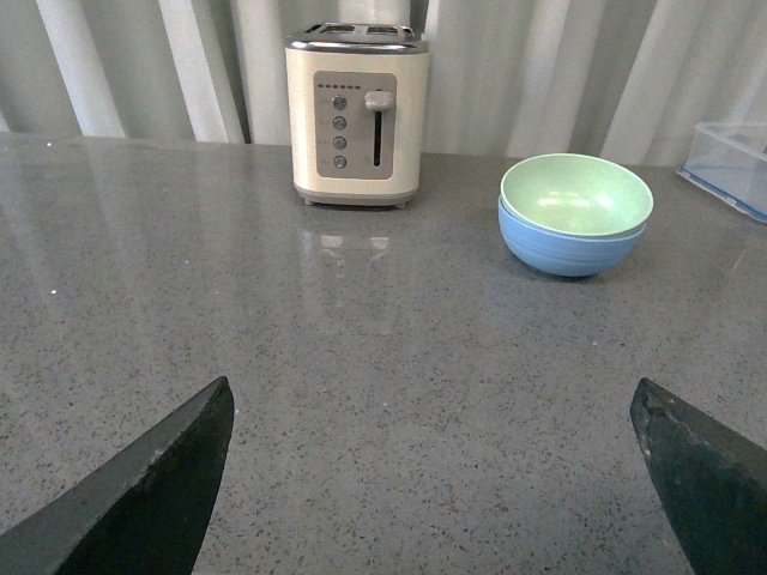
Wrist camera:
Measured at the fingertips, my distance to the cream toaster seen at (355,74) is 44.7 cm.
